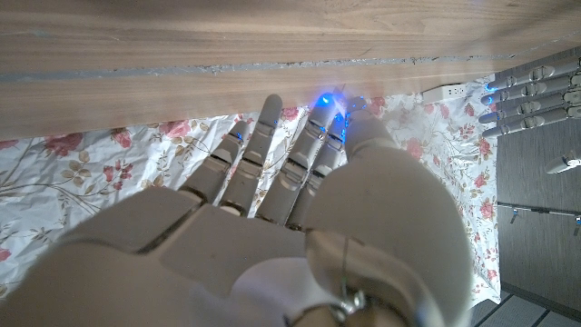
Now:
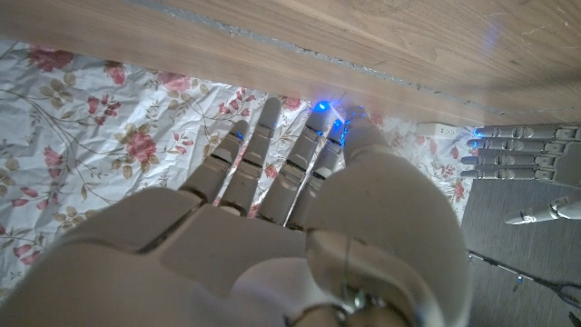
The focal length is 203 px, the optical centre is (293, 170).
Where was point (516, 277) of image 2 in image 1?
[573, 219]
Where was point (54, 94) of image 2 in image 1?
[74, 174]
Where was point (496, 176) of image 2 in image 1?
[523, 127]
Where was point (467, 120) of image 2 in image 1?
[475, 73]
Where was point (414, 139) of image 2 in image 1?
[422, 109]
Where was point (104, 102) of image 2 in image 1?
[118, 167]
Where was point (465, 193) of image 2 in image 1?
[492, 148]
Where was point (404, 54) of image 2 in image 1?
[389, 35]
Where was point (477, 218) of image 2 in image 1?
[512, 168]
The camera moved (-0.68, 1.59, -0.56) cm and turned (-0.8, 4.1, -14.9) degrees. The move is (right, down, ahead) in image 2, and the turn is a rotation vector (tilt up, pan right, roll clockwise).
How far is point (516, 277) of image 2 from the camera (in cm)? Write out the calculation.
Same point in image 1: (573, 219)
Lens distortion: small, but non-square pixels can throw off triangulation
Depth by eye ≈ 148.9 cm
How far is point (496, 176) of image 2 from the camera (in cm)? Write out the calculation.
Same point in image 1: (523, 127)
Lens distortion: small
Without the rotation = (523, 127) rotated by (0.8, -4.1, 14.9) degrees = (496, 182)
Shift in y = 182 − 176 = 6 px, too small to triangulate
Depth by eye ≈ 35.9 cm
